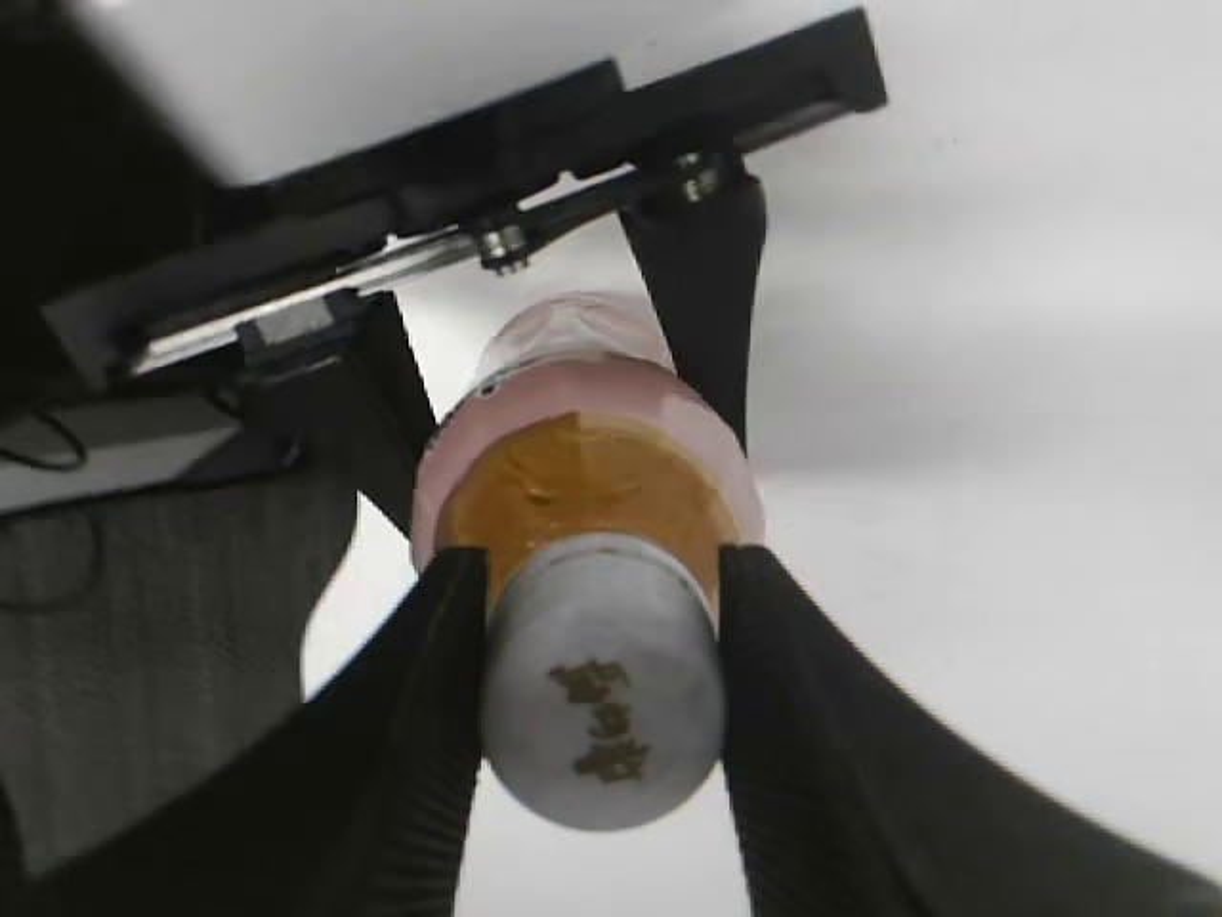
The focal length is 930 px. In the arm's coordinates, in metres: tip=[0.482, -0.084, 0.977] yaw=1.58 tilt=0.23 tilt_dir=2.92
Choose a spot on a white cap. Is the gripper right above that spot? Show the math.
White cap: pixel (604, 698)
Where the gripper would land: (606, 619)
Gap right in the picture ≈ -0.002 m
Gap up in the picture ≈ -0.003 m
Picture right, in the arm's axes = (cos(yaw), sin(yaw)) = (cos(1.58), sin(1.58)) = (-0.009, 1.000)
Picture up, in the arm's axes = (-sin(yaw), cos(yaw)) = (-1.000, -0.009)
Move = gap right × picture right + gap up × picture up = -0.002 × (-0.009, 1.000) + (-0.003) × (-1.000, -0.009) = (0.003, -0.002) m
New position = tip + move = (0.482, -0.084) + (0.003, -0.002) = (0.485, -0.086) m
Distance to move = √(0.003² + (-0.002)²) = 0.004 m
Lined up (within 0.02 m)? 0.004 < 0.02, so yes
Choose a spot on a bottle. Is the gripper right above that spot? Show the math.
Bottle: pixel (600, 486)
Where the gripper would land: (606, 619)
Gap right in the picture ≈ 0.001 m
Gap up in the picture ≈ 0.011 m
Picture right, in the arm's axes = (cos(yaw), sin(yaw)) = (cos(1.58), sin(1.58)) = (-0.009, 1.000)
Picture up, in the arm's axes = (-sin(yaw), cos(yaw)) = (-1.000, -0.009)
Move = gap right × picture right + gap up × picture up = 0.001 × (-0.009, 1.000) + 0.011 × (-1.000, -0.009) = (-0.011, 0.001) m
New position = tip + move = (0.482, -0.084) + (-0.011, 0.001) = (0.471, -0.083) m
Distance to move = √((-0.011)² + 0.001²) = 0.011 m
Lined up (within 0.02 m)? 0.011 < 0.02, so yes
